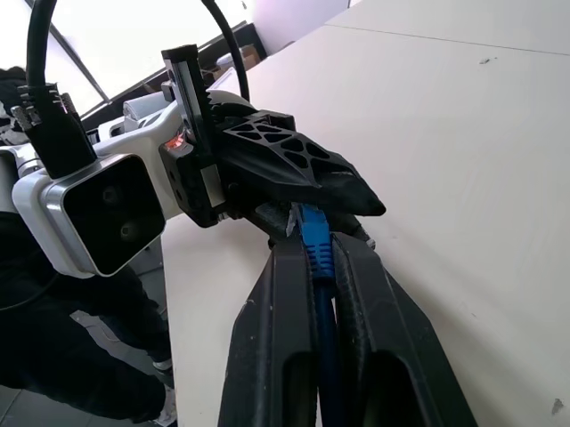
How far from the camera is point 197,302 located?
259mm

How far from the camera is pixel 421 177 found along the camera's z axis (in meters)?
0.243

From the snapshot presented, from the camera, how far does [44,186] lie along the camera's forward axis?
13.0 cm

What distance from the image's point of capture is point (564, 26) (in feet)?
0.952

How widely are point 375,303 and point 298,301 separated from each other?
0.046 ft

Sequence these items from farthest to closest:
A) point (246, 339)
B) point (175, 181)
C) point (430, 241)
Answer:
point (430, 241) > point (175, 181) > point (246, 339)

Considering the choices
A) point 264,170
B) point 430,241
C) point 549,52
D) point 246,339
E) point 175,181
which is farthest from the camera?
point 549,52

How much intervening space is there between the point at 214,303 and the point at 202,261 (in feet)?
0.161

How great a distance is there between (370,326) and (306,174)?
0.190ft

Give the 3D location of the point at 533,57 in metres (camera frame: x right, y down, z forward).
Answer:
(0.206, -0.128, 0.281)

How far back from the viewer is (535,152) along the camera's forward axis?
0.706ft

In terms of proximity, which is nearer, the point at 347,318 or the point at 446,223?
the point at 347,318

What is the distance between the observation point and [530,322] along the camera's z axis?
153mm

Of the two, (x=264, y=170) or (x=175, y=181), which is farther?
(x=175, y=181)

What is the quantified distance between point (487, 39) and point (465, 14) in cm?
8.9

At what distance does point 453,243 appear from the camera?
0.648 ft

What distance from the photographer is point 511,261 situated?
0.176 metres

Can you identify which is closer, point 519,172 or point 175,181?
point 175,181

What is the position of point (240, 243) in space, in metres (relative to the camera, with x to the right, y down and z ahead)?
(-0.032, 0.024, 0.284)

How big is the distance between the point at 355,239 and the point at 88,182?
101mm

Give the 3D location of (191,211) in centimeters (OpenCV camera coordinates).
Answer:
(-3.9, -0.1, 15.5)

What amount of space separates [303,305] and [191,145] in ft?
0.340

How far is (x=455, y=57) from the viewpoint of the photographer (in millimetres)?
338
